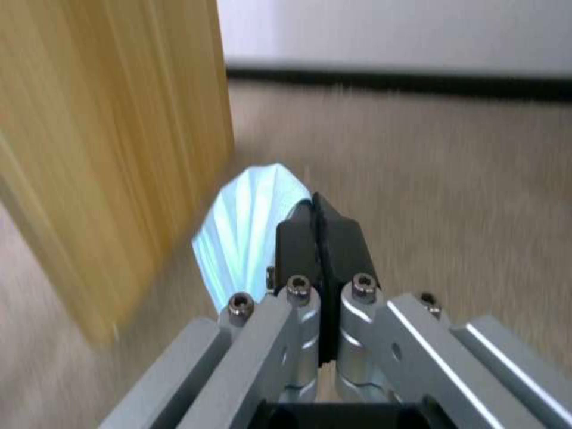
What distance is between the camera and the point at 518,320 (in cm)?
37.7

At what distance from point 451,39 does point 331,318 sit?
77.8cm

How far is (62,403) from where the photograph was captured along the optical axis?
14.12 inches

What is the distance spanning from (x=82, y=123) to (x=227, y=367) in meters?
0.32

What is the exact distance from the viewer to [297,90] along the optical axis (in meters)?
0.84

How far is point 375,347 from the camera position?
0.09 meters

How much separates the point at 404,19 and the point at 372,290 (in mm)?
754

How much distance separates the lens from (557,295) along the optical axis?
398 mm

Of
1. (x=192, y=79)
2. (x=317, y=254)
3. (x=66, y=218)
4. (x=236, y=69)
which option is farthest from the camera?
(x=236, y=69)

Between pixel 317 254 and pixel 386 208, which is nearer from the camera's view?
pixel 317 254

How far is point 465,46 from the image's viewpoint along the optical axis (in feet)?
2.26

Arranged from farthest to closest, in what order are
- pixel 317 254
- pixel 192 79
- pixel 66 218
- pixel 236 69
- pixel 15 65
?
pixel 236 69, pixel 192 79, pixel 66 218, pixel 15 65, pixel 317 254

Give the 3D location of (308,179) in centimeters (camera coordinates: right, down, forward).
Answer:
(4.6, -5.5, 61.2)

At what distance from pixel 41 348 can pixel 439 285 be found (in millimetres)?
575

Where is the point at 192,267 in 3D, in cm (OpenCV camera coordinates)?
(-15.5, 6.6, 47.5)

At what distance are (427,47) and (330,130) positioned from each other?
28.0 centimetres

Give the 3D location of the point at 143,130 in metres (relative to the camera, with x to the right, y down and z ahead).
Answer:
(-0.186, -0.081, 0.375)

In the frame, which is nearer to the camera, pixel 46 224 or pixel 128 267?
pixel 46 224

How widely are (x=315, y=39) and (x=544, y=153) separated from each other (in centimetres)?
55.8

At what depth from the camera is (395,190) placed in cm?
56.9

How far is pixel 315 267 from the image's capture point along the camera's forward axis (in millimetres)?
106

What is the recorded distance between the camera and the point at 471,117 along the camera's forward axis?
72.7 cm

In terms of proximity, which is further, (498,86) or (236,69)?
(236,69)
